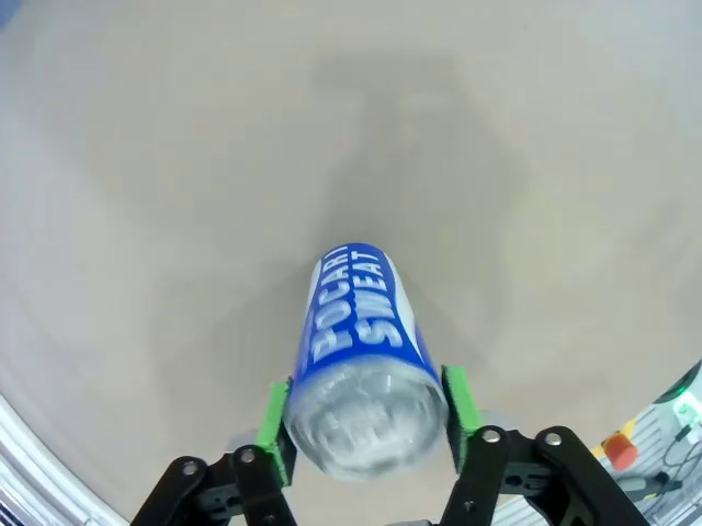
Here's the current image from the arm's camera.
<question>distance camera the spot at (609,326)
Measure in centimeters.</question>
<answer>26.2cm.</answer>
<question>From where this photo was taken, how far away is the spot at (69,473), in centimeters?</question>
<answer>30.2cm.</answer>
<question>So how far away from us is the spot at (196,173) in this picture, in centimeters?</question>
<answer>21.9cm.</answer>
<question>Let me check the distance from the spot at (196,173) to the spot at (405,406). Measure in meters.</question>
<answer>0.185m.</answer>
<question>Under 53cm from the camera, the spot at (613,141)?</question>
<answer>Yes.</answer>
